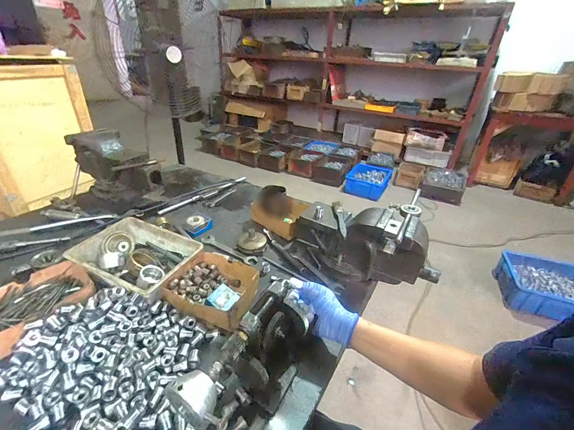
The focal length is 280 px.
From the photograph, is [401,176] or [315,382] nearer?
[315,382]

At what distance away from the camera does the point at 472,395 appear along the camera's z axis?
15.73 inches

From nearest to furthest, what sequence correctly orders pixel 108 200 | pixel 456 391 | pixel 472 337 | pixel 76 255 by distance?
pixel 456 391 → pixel 76 255 → pixel 108 200 → pixel 472 337

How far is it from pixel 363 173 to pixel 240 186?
180.8 cm

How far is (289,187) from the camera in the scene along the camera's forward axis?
9.485ft

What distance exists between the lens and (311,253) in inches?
29.11

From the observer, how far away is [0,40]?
1428 millimetres

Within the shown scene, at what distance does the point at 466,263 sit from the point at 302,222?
151.3 cm

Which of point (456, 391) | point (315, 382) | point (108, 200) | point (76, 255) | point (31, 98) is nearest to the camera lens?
point (456, 391)

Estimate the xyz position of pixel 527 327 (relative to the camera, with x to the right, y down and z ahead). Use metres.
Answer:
(1.124, 0.527, 1.364)

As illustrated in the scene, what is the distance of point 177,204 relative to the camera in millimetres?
919

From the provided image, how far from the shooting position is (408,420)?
37.31 inches

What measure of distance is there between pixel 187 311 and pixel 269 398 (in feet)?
0.723

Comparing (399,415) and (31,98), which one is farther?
(31,98)

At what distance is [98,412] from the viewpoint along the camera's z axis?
386 millimetres

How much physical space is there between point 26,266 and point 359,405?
3.525ft

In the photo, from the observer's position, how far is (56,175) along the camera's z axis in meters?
1.791

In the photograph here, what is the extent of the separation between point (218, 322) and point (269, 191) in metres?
0.428

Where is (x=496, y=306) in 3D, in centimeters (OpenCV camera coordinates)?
(104.7, 46.0, 145.7)

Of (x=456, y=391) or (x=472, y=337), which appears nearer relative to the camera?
(x=456, y=391)

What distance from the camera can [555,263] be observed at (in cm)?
153.2

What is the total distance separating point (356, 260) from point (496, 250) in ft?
5.546

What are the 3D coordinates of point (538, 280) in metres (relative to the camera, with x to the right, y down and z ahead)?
(1.259, 0.330, 1.459)
